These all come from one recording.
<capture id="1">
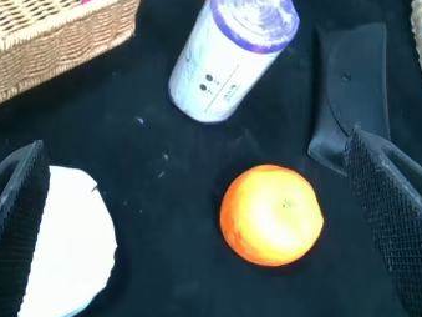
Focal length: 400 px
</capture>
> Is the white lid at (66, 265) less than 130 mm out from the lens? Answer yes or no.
No
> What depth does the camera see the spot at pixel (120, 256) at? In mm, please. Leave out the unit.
282
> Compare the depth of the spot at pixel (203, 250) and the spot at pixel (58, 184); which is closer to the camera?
spot at pixel (58, 184)
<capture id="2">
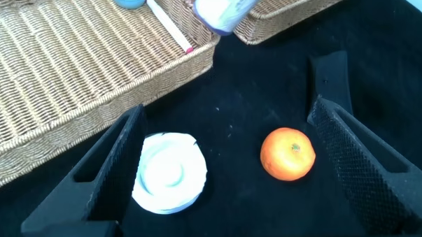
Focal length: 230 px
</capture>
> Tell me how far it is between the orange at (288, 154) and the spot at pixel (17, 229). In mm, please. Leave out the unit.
339
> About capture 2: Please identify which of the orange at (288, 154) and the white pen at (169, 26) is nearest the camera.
orange
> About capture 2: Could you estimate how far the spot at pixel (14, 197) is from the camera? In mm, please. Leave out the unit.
274
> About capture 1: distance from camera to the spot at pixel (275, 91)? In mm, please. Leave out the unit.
400
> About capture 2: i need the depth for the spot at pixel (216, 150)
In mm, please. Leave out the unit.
341
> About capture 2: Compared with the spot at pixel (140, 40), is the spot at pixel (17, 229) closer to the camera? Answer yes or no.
Yes
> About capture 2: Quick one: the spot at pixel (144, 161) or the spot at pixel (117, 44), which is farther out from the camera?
spot at pixel (117, 44)
